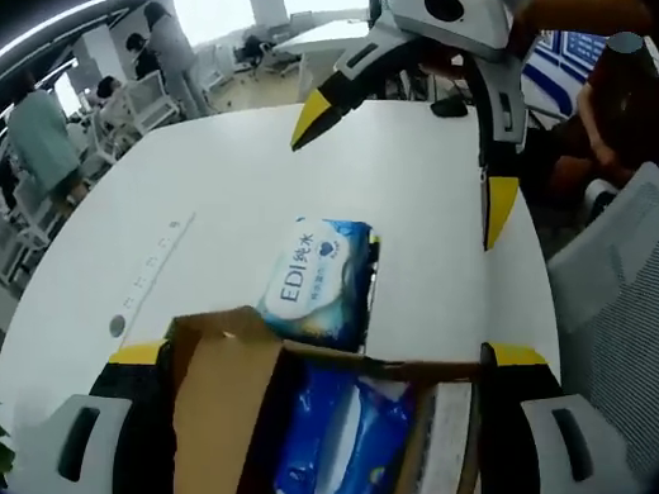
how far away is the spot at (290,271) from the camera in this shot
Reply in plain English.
The spot at (290,271) is at a depth of 25.8 centimeters.
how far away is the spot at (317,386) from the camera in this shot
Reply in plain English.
The spot at (317,386) is at a depth of 19.6 centimeters.
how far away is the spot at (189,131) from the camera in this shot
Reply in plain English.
The spot at (189,131) is at a depth of 72.0 centimeters.
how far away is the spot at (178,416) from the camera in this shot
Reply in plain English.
The spot at (178,416) is at a depth of 21.4 centimeters.
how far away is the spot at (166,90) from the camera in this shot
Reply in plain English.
The spot at (166,90) is at a depth of 212.4 centimeters.
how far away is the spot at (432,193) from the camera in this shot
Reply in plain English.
The spot at (432,193) is at a depth of 38.8 centimeters.
